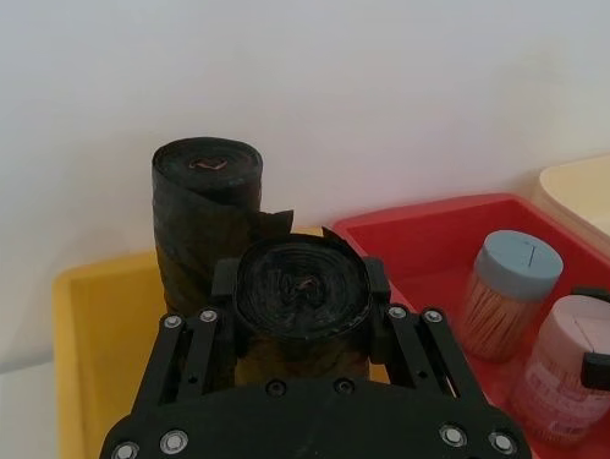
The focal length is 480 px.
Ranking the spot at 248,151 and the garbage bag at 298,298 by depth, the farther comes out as the spot at 248,151.
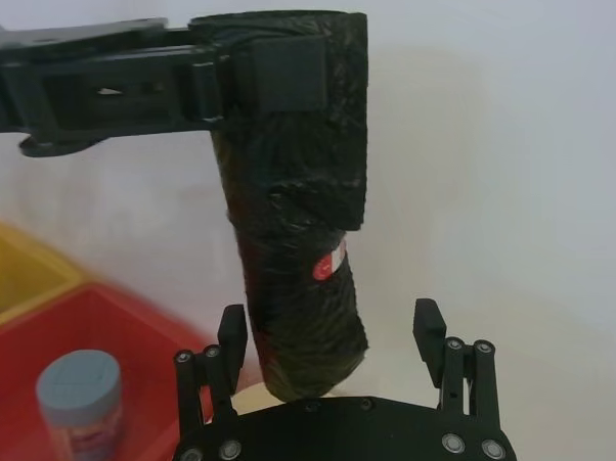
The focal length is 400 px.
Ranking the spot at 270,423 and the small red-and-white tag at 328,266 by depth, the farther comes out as the small red-and-white tag at 328,266.
